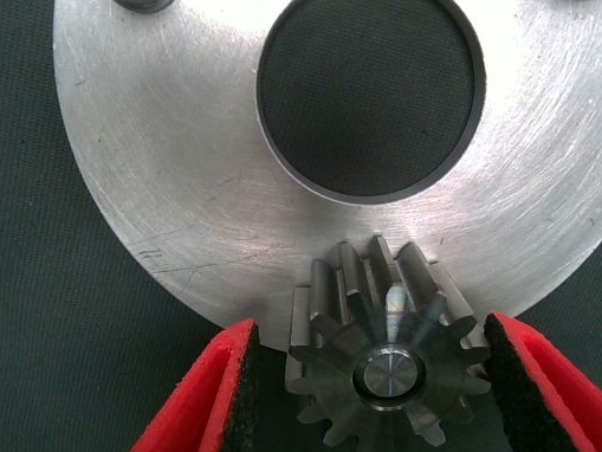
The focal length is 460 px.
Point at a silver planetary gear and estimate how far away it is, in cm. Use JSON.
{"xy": [387, 353], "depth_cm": 8.8}
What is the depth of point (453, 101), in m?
0.11
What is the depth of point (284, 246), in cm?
11.3
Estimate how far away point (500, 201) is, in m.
0.11
